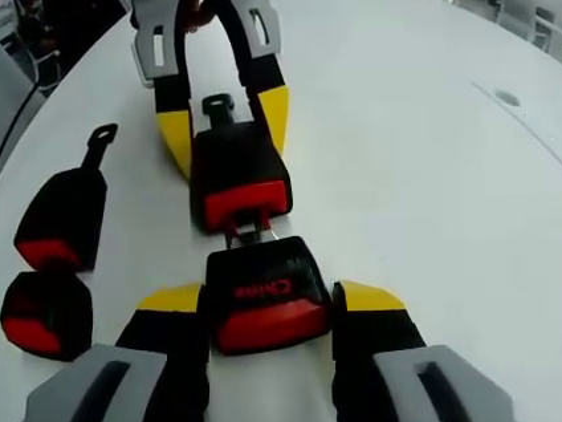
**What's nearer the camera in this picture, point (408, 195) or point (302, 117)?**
point (408, 195)

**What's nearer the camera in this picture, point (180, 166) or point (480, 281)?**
point (480, 281)

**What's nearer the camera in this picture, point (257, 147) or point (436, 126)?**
point (257, 147)

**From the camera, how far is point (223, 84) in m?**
0.280m

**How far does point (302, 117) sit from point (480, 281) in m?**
0.192m

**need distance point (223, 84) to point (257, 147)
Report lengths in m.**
0.161m

